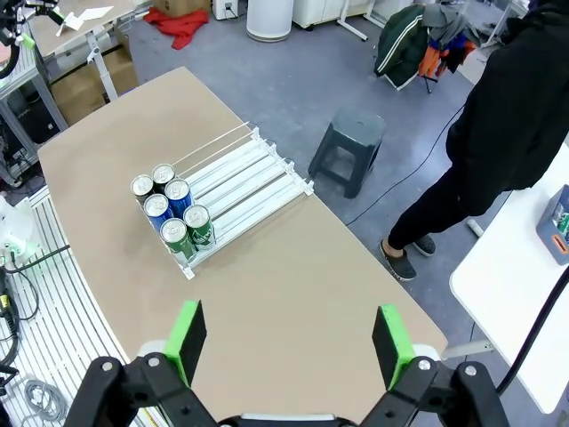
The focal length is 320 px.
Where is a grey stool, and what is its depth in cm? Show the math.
Position in the image: (349, 146)
Edges: (323, 137), (373, 162)
Apparent size = √((373 − 323)² + (162 − 137)²) = 56 px
Physical size ≈ 29.5 cm
Distance = focal length × physical size / apparent size = 320 × 29.5 / 56 = 168.6 cm
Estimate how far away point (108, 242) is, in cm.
71.0
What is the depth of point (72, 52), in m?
1.745
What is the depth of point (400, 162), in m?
2.023
